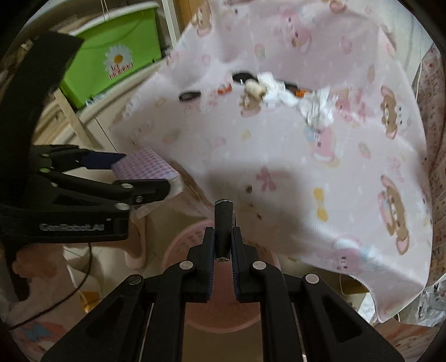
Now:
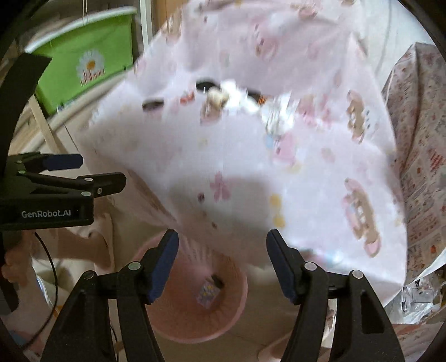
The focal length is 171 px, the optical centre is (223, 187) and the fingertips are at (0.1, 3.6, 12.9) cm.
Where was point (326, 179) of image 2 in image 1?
[363, 174]
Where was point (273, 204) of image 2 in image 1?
[317, 197]
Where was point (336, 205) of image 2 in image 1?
[372, 201]
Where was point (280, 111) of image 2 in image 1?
[321, 105]
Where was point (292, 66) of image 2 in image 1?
[327, 60]
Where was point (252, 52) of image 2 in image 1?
[287, 44]
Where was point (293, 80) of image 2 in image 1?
[329, 74]
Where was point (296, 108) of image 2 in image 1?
[335, 102]
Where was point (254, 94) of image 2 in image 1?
[291, 87]
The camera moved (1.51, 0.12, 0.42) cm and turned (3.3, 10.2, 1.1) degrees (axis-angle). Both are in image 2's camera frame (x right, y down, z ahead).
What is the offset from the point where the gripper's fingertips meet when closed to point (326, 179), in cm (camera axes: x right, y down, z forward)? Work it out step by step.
Match in image 1: (363, 174)
Lens distortion: too large to triangulate
Depth ≈ 17.1 cm
Right of the camera ≈ 11.8 cm
Down from the camera ≈ -1.0 cm
Offset = (right, down, depth) - fingertips = (11.8, -1.0, 17.1) - (0.1, 3.6, 12.9) = (11.7, -4.6, 4.2) cm
If I closed now, would that point be between the fingertips? no
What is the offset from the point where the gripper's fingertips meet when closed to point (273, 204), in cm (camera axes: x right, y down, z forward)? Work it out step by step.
Match in image 1: (317, 197)
Lens distortion: too large to triangulate
Depth ≈ 15.0 cm
Right of the camera ≈ 4.6 cm
Down from the camera ≈ 1.5 cm
Offset = (right, down, depth) - fingertips = (4.6, 1.5, 15.0) - (0.1, 3.6, 12.9) = (4.5, -2.1, 2.1) cm
If I closed now, would that point be between the fingertips? no
